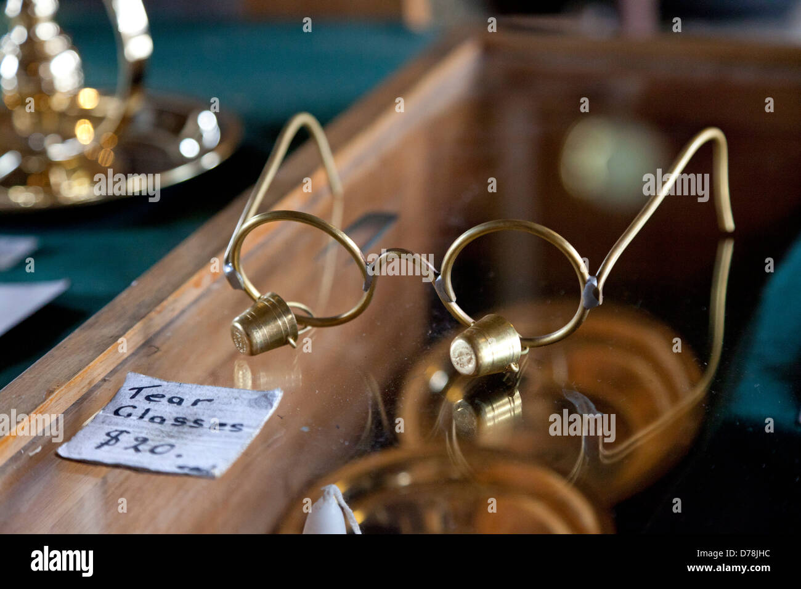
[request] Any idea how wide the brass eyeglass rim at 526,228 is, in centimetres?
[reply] 4.5 centimetres
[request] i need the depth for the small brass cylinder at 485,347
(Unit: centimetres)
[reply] 44.3 centimetres
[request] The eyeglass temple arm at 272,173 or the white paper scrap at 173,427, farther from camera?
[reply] the eyeglass temple arm
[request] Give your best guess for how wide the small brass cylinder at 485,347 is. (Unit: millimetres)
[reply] 17 millimetres
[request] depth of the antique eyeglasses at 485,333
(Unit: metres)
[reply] 0.445 metres
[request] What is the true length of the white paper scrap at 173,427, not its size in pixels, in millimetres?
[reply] 66 millimetres
